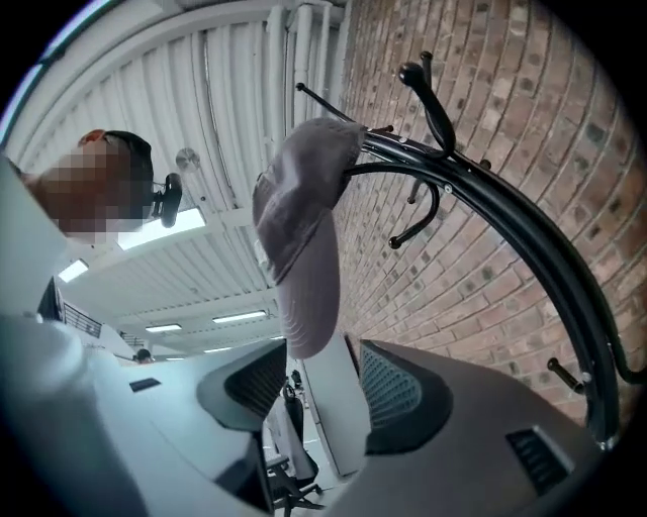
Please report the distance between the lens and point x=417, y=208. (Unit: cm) roughly 52.4 cm
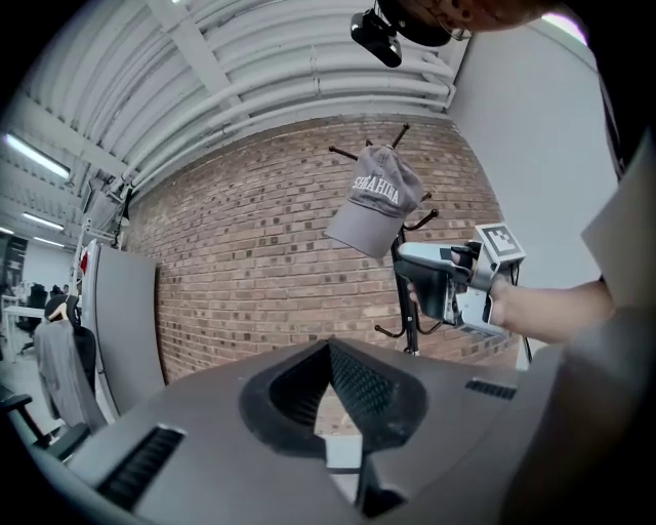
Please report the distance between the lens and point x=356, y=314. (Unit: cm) roughly 72.4 cm
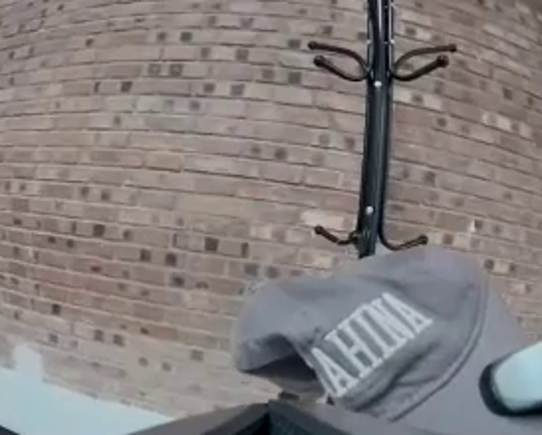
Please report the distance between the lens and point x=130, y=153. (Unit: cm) roughly 90.0 cm
